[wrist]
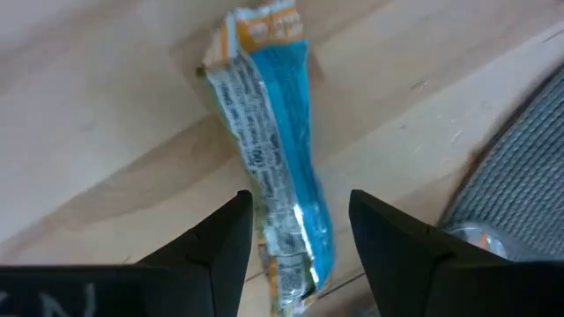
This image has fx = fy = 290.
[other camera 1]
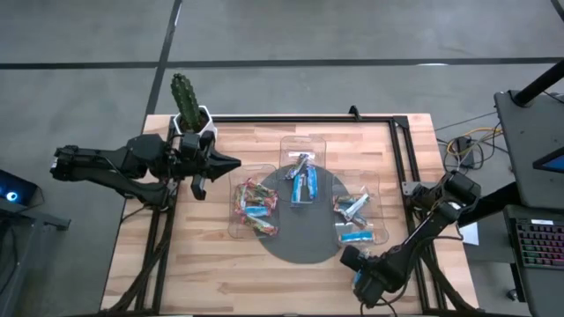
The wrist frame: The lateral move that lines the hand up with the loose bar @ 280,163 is 1 centimeter to the left.
